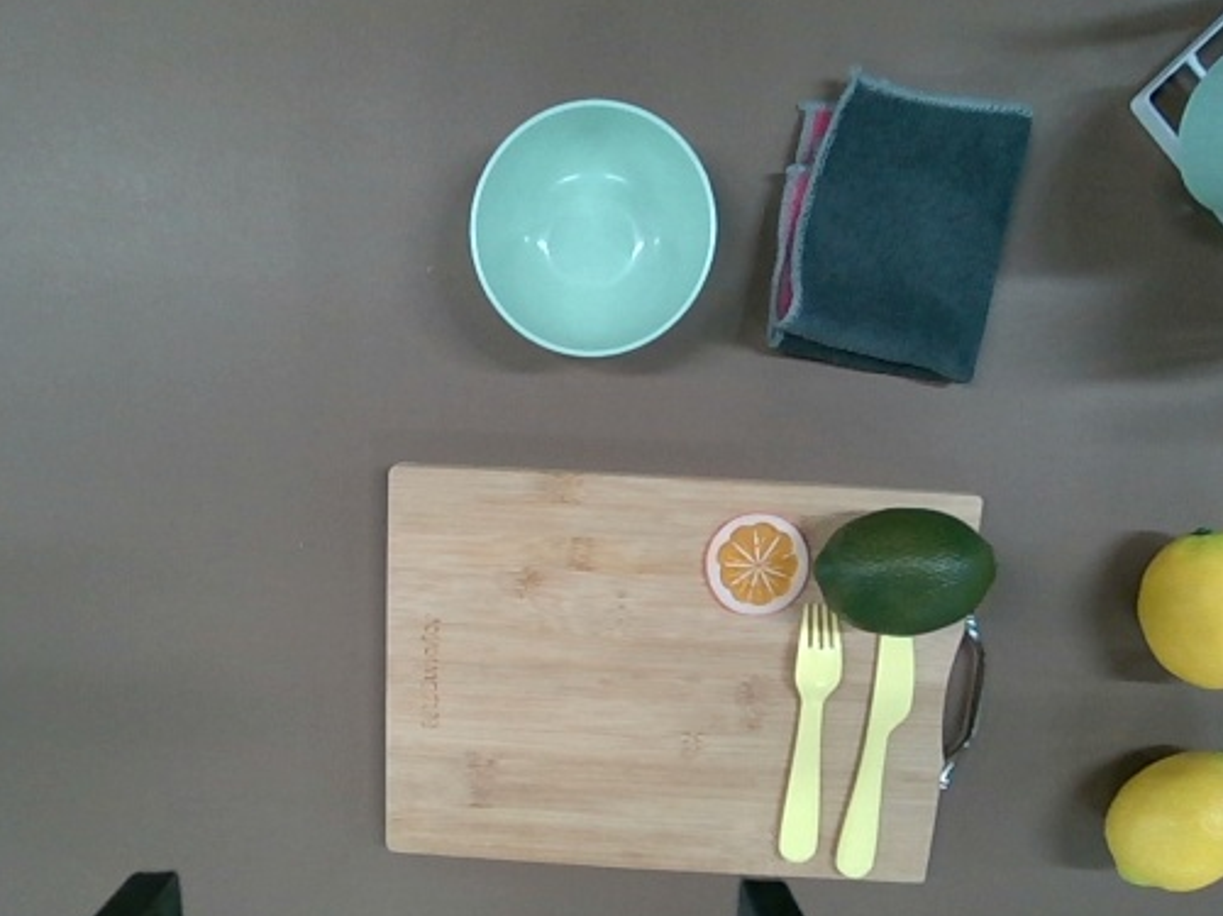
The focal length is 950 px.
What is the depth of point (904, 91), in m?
0.478
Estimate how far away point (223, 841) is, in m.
0.596
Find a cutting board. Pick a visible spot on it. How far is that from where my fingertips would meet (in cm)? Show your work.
Where the fingertips would meet: at (468, 902), depth ≈ 16.4 cm
Cutting board: at (574, 677), depth ≈ 54.9 cm
Ahead = object depth - fingertip depth = 54.9 - 16.4 = 38.5 cm
Right of the fingertips ≈ 3.6 cm
Down from the fingertips ≈ 0.9 cm
Total distance = √(ahead² + right² + down²) = √(38.5² + 3.6² + 0.9²) = 38.7 cm
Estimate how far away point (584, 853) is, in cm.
57.5
